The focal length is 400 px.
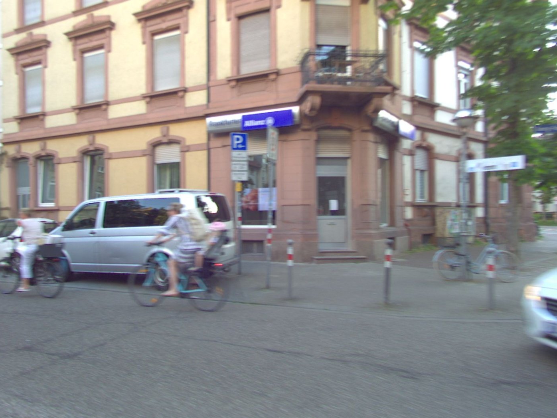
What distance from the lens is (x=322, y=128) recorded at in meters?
11.9

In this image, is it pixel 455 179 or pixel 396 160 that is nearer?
pixel 396 160

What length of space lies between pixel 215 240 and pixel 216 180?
6581mm

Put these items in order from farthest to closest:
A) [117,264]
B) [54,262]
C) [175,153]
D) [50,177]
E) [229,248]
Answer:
[50,177] > [175,153] > [117,264] > [54,262] > [229,248]

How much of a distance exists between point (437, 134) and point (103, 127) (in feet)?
41.7

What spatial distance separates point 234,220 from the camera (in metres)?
5.93

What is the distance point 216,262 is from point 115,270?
11.2 feet

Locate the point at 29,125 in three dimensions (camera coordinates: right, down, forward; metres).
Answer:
(-10.34, -3.35, 15.57)

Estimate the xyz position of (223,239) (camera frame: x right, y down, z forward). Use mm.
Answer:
(-861, 456, 6100)

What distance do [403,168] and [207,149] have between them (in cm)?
684

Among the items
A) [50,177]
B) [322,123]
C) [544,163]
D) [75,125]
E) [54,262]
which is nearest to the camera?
[54,262]

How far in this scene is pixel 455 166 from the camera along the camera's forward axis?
17.1 metres

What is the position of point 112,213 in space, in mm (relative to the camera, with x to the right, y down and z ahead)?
(-3579, 99, 8274)

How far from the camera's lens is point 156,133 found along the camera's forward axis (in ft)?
44.0

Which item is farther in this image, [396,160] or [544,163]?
[396,160]

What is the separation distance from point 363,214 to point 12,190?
14591 millimetres

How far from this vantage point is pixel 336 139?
12.0 meters

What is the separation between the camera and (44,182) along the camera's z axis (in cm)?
1600

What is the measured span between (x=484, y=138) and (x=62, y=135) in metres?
17.8

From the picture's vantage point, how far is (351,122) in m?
11.8

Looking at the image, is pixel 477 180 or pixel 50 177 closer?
pixel 50 177

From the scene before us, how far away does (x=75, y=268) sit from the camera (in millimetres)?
7003

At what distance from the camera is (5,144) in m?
16.0
